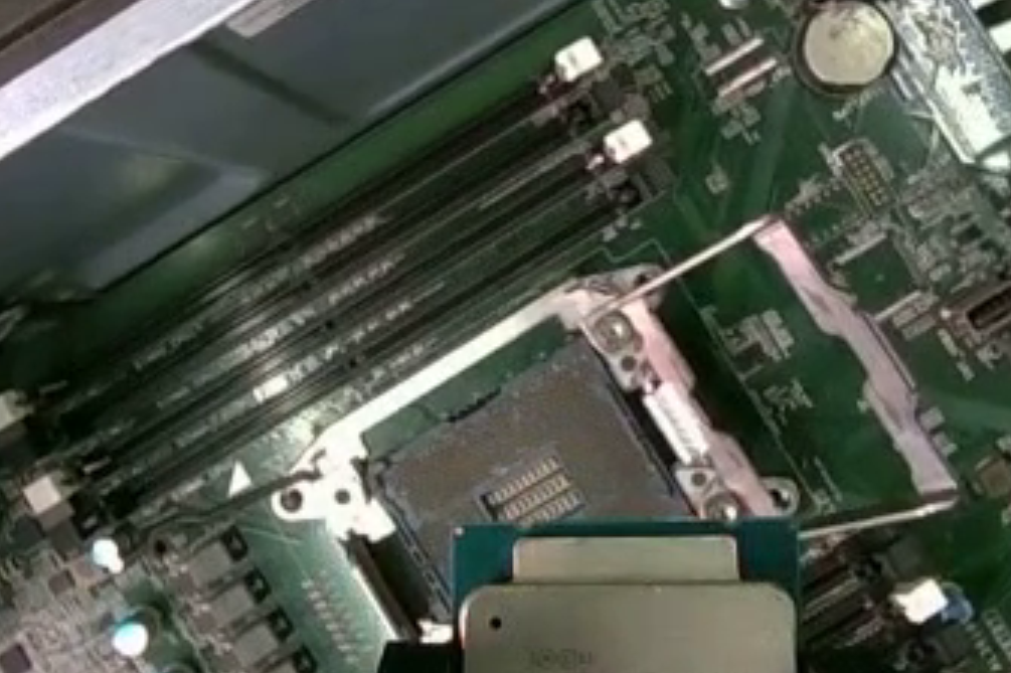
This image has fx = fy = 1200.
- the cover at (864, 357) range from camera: 26 cm
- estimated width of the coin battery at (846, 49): 2 cm
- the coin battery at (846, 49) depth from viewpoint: 27 cm
